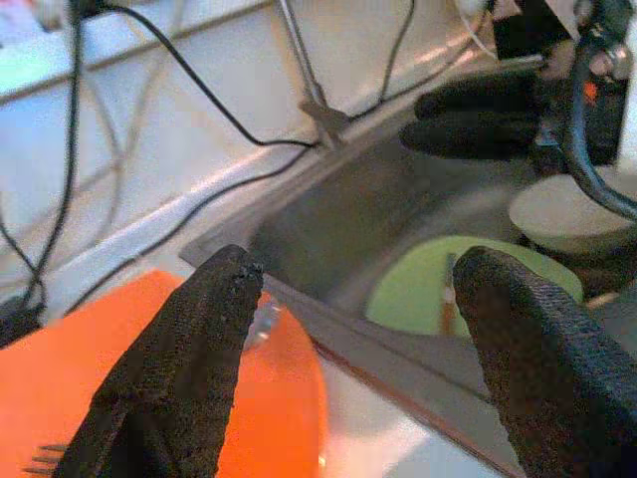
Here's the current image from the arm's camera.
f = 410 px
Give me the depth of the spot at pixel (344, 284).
53.7 cm
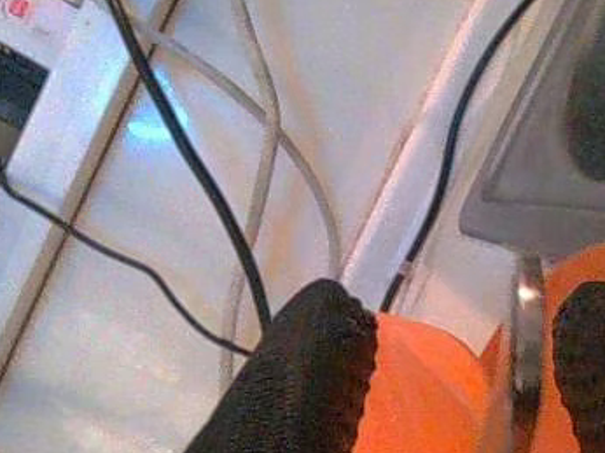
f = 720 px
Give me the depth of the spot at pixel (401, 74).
45.5 cm
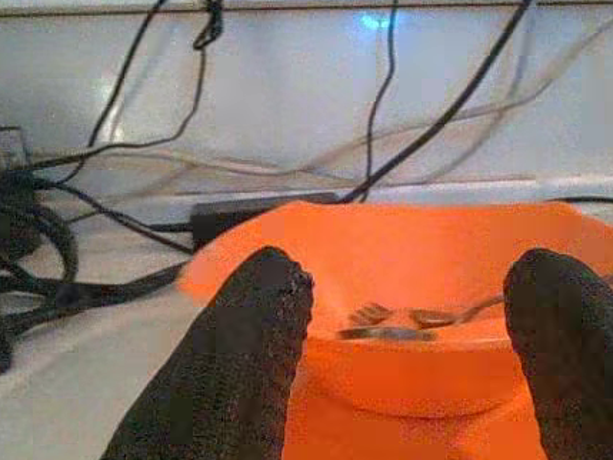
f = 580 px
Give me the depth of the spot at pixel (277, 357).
8.1 cm
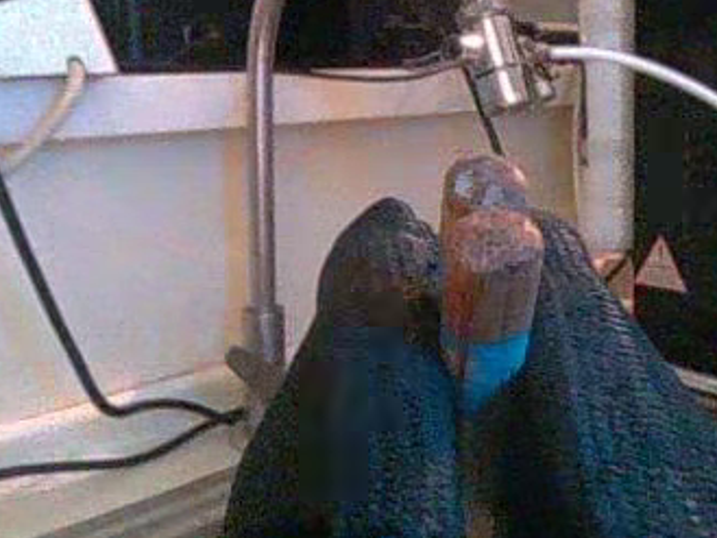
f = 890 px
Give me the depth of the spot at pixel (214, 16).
65.5 cm
